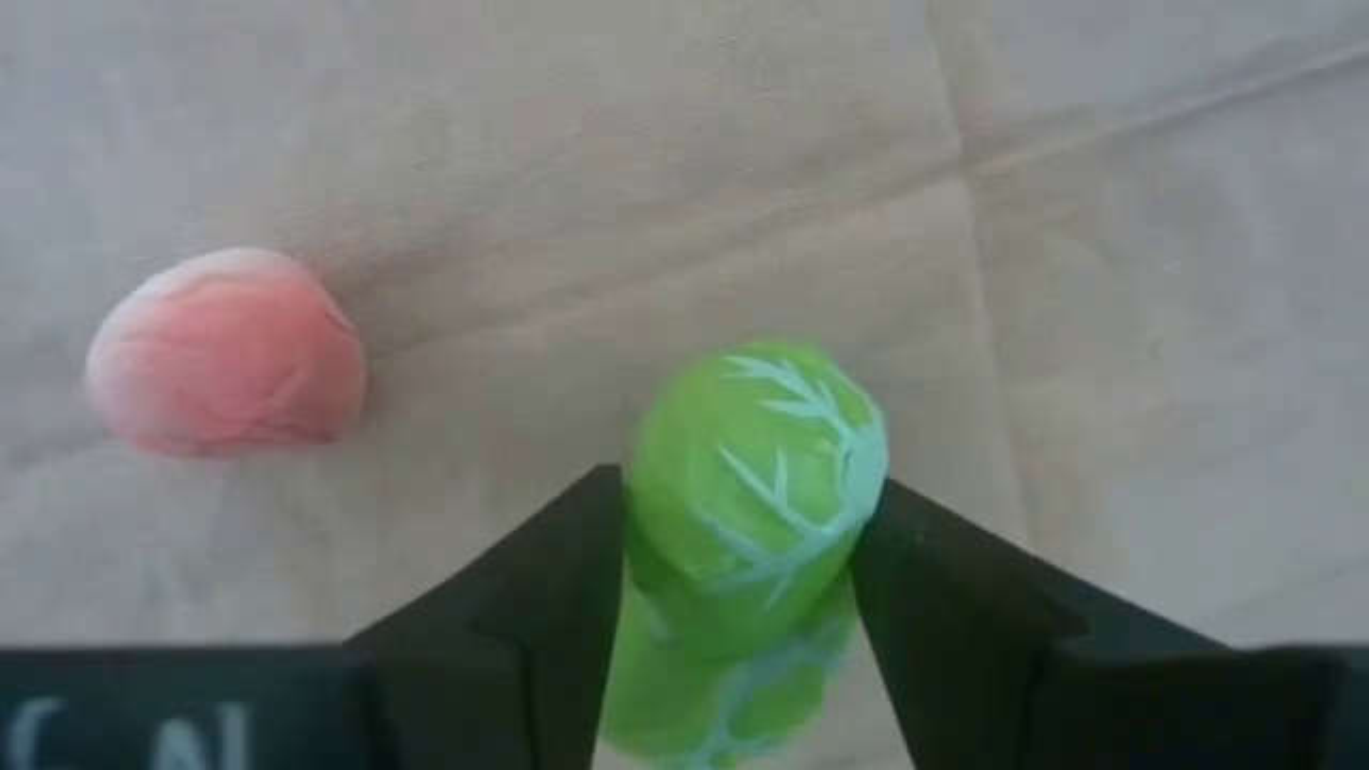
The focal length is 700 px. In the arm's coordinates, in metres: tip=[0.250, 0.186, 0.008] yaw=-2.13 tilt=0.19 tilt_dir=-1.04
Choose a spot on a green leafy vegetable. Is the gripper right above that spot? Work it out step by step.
Green leafy vegetable: at (751, 503)
Spot straight below the gripper: (750, 503)
Error right in the image: about -0.003 m
Error up in the image: about 0.006 m
Image right, in the arm's axes = (cos(yaw), sin(yaw)) = (cos(-2.13), sin(-2.13)) = (-0.531, -0.848)
Image up, in the arm's axes = (-sin(yaw), cos(yaw)) = (0.848, -0.531)
Move = error right * image right + error up * image up = -0.003 * (-0.531, -0.848) + 0.006 * (0.848, -0.531) = (0.007, -0.001) m
Goal = tip + move = (0.250, 0.186) + (0.007, -0.001) = (0.257, 0.185) m
Distance to move = sqrt(0.007^2 + (-0.001)^2) = 0.007 m
Lined up (within 0.02 m)? 0.007 < 0.02, so yes
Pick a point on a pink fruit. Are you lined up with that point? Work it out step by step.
Pink fruit: at (225, 351)
Spot straight below the gripper: (750, 503)
Error right in the image: about -0.069 m
Error up in the image: about 0.026 m
Image right, in the arm's axes = (cos(yaw), sin(yaw)) = (cos(-2.13), sin(-2.13)) = (-0.531, -0.848)
Image up, in the arm's axes = (-sin(yaw), cos(yaw)) = (0.848, -0.531)
Move = error right * image right + error up * image up = -0.069 * (-0.531, -0.848) + 0.026 * (0.848, -0.531) = (0.059, 0.045) m
Goal = tip + move = (0.250, 0.186) + (0.059, 0.045) = (0.309, 0.231) m
Distance to move = sqrt(0.059^2 + 0.045^2) = 0.074 m
Lined up (within 0.02 m)? 0.074 >= 0.02, so no
